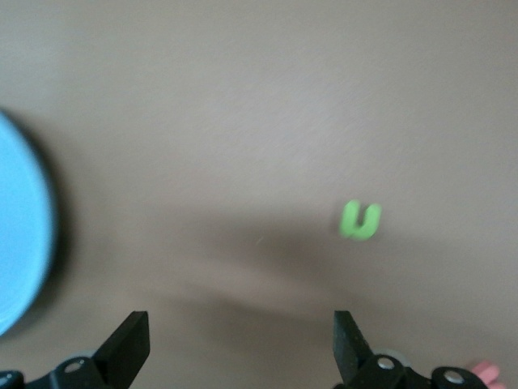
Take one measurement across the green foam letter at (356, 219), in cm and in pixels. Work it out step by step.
Actual size ≈ 2.4 cm
Opposite edges: (342, 216), (378, 224)
Apparent size = √((378 − 342)² + (224 − 216)²) = 37 px
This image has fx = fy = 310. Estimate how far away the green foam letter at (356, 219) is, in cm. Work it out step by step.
Depth = focal length × actual size / apparent size = 310 × 2.4 / 37 = 20.1 cm
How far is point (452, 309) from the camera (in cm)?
21.9
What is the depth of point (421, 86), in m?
0.211
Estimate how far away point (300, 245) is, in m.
0.225
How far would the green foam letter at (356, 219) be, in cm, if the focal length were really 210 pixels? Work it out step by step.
Depth = focal length × actual size / apparent size = 210 × 2.4 / 37 = 13.6 cm
